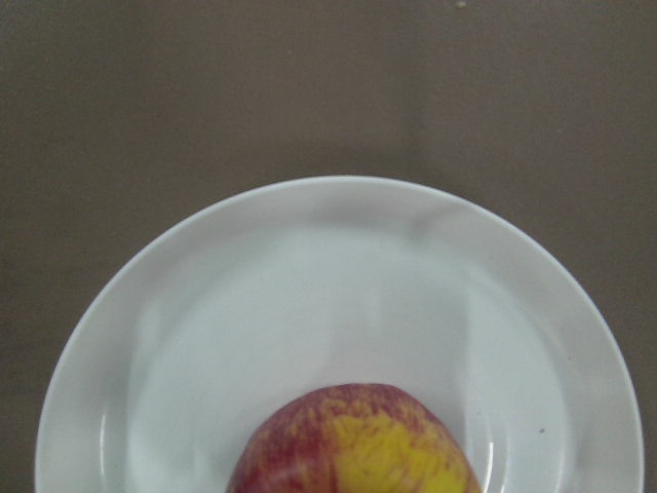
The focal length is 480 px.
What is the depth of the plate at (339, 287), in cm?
14.2
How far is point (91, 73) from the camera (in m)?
0.153
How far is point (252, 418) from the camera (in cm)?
15.6
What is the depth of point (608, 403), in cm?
14.8
